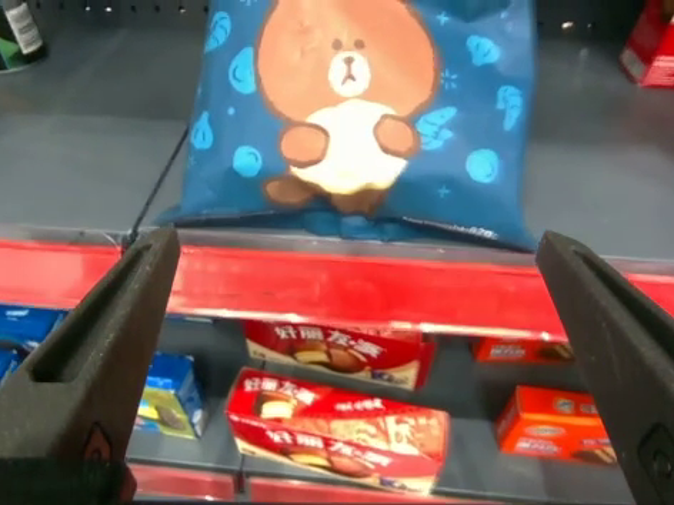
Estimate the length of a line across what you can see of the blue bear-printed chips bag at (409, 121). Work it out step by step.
Physical size: about 16.8 cm
Edges: (193, 118), (526, 124)
Size in pixels = sqrt((526 - 193)^2 + (124 - 118)^2) = 333 px
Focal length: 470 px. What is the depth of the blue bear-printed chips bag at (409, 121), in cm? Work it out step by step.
Distance from the camera = focal length * physical size / size in pixels = 470 * 16.8 / 333 = 23.7 cm
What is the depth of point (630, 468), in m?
0.085
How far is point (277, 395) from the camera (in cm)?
53.3
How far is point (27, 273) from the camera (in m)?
0.284
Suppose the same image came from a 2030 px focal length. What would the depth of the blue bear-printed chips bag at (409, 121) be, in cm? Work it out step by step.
Distance from the camera = focal length * physical size / size in pixels = 2030 * 16.8 / 333 = 102.4 cm
